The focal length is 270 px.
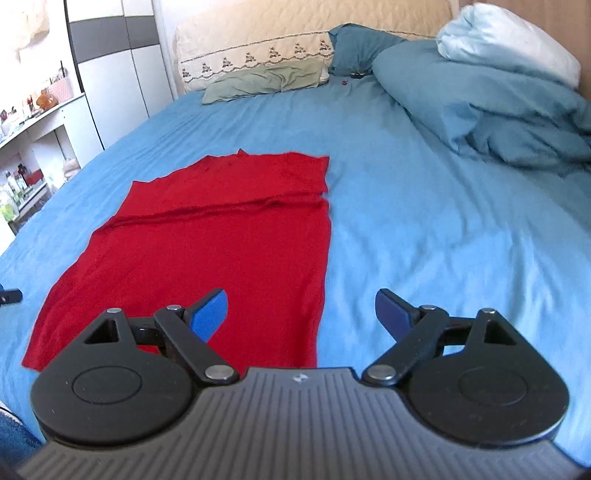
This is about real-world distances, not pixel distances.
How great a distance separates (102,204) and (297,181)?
526 mm

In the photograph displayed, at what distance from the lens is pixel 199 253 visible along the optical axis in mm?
386

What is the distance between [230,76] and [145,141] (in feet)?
2.303

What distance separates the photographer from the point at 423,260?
1.070 ft

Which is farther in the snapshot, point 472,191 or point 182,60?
point 182,60

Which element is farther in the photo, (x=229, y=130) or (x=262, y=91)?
(x=262, y=91)

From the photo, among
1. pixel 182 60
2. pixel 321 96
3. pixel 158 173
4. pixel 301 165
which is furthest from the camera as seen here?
pixel 182 60

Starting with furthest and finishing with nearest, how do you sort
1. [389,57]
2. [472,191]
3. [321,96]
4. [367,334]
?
[321,96], [389,57], [472,191], [367,334]

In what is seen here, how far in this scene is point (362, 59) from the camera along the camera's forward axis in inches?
46.98

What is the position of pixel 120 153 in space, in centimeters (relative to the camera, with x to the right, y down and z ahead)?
(-71.1, -33.3, 89.3)

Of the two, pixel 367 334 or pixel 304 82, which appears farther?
pixel 304 82

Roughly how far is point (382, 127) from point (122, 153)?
95.2 cm

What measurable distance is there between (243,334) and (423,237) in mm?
267

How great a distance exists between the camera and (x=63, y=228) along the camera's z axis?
1.717 feet

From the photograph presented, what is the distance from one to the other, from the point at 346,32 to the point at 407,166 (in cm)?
120.4

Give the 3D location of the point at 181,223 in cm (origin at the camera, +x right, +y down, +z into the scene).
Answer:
(-20.4, -2.3, 44.4)

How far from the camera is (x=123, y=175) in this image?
718 millimetres

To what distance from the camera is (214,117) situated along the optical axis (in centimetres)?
104.4

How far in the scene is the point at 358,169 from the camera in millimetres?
533

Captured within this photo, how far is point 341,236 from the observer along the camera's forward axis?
1.265 ft

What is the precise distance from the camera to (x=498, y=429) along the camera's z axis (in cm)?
3.3

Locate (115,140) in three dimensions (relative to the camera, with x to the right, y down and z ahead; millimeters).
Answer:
(-990, -519, 1176)

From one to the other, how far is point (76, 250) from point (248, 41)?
4.838ft
